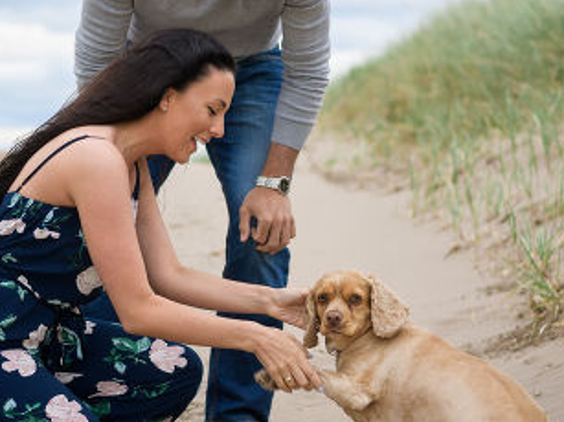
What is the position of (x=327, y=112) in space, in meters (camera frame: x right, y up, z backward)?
(0.63, 1.36, -17.63)

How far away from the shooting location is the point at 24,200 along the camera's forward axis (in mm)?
4396

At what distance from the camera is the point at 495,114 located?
1137cm

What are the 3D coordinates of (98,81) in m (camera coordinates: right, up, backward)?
(-0.66, 0.46, -4.48)

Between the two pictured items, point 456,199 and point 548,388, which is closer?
point 548,388

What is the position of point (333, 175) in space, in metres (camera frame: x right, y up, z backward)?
(0.54, 0.38, -13.49)

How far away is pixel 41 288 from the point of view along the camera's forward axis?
454 centimetres

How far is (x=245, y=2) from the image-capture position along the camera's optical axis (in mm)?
5111

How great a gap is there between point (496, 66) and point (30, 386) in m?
8.91

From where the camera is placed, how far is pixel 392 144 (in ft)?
43.9

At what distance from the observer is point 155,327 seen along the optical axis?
4220 mm

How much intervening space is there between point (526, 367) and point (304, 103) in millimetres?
1674

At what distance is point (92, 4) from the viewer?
5.13 metres

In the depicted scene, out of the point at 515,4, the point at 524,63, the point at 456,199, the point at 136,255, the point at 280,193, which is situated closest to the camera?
the point at 136,255

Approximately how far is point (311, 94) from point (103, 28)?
911 mm

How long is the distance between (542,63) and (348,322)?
796 cm

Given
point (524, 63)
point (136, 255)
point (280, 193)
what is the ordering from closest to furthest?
point (136, 255) → point (280, 193) → point (524, 63)

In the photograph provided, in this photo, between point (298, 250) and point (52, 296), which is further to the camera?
point (298, 250)

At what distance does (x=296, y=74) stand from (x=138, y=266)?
1.48 m

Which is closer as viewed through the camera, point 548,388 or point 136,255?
point 136,255

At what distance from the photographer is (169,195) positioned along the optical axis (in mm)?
13049

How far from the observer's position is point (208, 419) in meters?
5.33

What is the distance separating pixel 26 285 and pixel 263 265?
116 centimetres
